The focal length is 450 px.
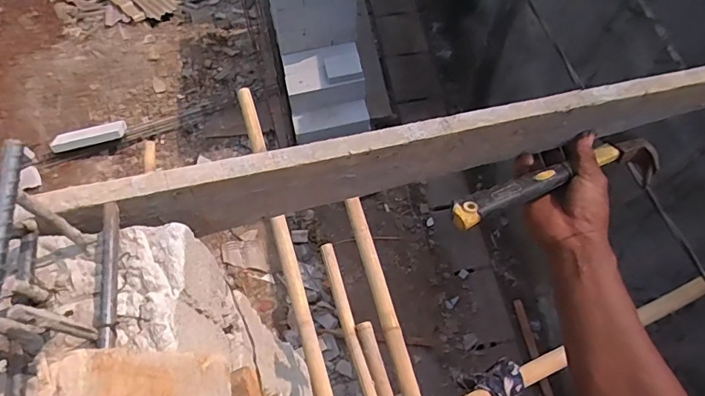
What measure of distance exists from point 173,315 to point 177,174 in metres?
0.111

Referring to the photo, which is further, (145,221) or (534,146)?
(534,146)

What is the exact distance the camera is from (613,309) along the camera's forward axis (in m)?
0.420

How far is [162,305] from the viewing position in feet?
1.004

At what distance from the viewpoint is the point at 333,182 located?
41.3 cm

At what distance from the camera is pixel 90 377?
6.94 inches

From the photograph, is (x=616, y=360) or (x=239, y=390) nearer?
(x=239, y=390)

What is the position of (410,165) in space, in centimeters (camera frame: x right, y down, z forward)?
(5.6, -3.1, 43.3)

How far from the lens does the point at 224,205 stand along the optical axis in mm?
394

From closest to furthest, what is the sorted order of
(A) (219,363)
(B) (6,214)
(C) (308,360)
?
1. (B) (6,214)
2. (A) (219,363)
3. (C) (308,360)

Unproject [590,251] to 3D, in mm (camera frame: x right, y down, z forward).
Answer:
(232, 52, 438)

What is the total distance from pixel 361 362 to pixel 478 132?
1.158 meters

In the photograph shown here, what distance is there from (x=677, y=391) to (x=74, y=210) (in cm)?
50.0

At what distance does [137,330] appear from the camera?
0.303m

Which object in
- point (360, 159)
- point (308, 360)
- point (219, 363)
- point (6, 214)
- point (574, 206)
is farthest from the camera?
point (308, 360)

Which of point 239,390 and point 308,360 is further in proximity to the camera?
point 308,360

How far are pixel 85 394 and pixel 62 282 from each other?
0.180m

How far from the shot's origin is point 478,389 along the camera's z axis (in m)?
1.407

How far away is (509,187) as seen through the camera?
1.499ft

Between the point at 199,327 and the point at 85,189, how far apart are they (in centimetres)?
13.4

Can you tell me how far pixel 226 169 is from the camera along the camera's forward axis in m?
0.355

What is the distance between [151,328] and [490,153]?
1.158 feet

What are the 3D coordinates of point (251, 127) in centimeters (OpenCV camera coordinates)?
(-34.1, -24.0, 151.5)
